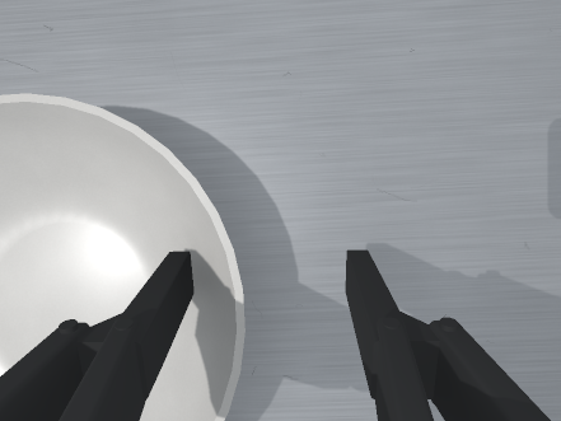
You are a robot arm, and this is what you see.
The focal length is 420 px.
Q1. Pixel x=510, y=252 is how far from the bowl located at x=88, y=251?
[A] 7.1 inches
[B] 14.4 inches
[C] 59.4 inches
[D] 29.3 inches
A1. A

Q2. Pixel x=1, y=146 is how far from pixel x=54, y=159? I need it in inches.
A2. 0.8 inches

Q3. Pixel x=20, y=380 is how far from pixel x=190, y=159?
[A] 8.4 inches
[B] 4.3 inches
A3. B

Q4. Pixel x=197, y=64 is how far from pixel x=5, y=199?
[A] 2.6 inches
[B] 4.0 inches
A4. B

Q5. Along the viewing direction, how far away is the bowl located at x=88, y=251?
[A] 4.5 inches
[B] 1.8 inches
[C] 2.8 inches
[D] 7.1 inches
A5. D

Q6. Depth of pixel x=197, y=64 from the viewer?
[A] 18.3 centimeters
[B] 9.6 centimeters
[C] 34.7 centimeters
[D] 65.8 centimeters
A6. A

